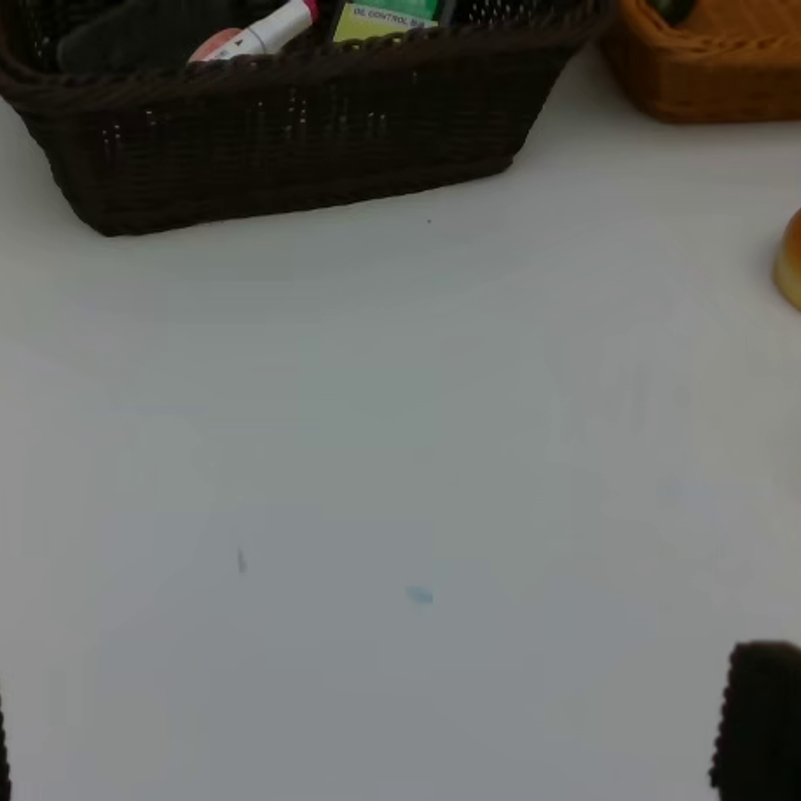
TCP delta to the dark brown basket near (311,126) - 0.4 in left, 0.4 in up, 16.3 in forward
